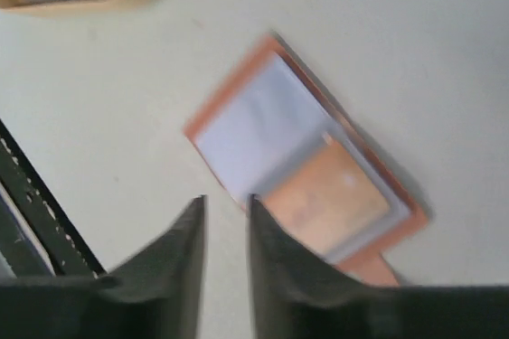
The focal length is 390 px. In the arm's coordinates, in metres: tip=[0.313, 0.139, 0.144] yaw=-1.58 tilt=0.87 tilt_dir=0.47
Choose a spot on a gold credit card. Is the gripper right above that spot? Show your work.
Gold credit card: at (326, 202)
Going straight down, the gripper lands at: (317, 164)
Gap right in the image ≈ 0.008 m
Gap up in the image ≈ -0.025 m
Image right, in the arm's axes = (cos(yaw), sin(yaw)) = (cos(-1.58), sin(-1.58)) = (-0.009, -1.000)
Image up, in the arm's axes = (-sin(yaw), cos(yaw)) = (1.000, -0.009)
Move = gap right × image right + gap up × image up = 0.008 × (-0.009, -1.000) + (-0.025) × (1.000, -0.009) = (-0.025, -0.008) m
New position = tip + move = (0.313, 0.139) + (-0.025, -0.008) = (0.288, 0.131) m
Distance to move = √((-0.025)² + (-0.008)²) = 0.026 m
Lined up (within 0.02 m)? 0.026 ≥ 0.02, so no
